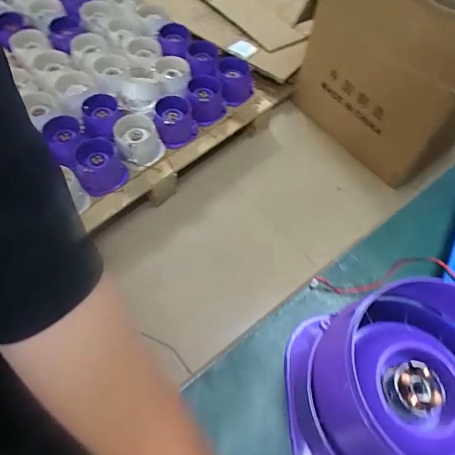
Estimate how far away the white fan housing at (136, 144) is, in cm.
120.6
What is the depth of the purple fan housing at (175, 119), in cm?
126.7
